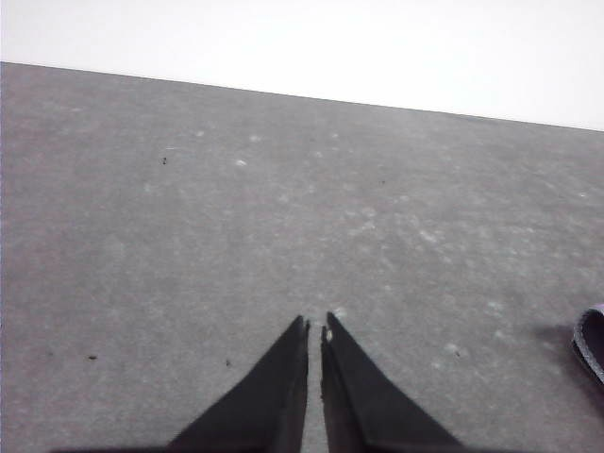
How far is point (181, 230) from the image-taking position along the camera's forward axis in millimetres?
350

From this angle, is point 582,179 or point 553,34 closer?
point 582,179

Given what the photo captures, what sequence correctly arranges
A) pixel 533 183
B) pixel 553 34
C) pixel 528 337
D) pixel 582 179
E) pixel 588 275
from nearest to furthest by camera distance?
pixel 528 337
pixel 588 275
pixel 533 183
pixel 582 179
pixel 553 34

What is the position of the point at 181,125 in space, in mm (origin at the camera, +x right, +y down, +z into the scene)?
(-164, -124, 533)

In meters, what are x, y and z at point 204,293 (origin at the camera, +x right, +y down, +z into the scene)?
(-0.075, 0.047, 0.293)

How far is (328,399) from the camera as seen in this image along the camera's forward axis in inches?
3.97

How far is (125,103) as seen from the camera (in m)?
0.565

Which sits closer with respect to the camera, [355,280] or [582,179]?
[355,280]

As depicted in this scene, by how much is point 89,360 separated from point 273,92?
56.1 cm

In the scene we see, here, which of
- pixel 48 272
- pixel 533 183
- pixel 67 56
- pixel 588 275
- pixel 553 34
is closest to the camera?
pixel 48 272

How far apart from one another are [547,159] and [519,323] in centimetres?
41.9

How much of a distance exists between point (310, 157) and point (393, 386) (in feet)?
1.463

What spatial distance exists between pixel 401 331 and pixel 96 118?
0.431 metres

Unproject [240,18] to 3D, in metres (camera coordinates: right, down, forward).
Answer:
(-0.111, -0.310, 0.644)

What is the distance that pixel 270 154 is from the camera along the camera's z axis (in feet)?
1.661

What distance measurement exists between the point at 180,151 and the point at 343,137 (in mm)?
226

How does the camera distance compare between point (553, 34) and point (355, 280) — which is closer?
point (355, 280)

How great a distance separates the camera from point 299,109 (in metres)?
0.663

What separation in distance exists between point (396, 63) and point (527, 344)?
0.541 metres

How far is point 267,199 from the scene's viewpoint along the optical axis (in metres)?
0.415

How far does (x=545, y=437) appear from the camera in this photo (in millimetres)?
242

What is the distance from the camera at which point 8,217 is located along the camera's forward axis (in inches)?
12.89

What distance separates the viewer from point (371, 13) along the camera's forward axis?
0.666 meters
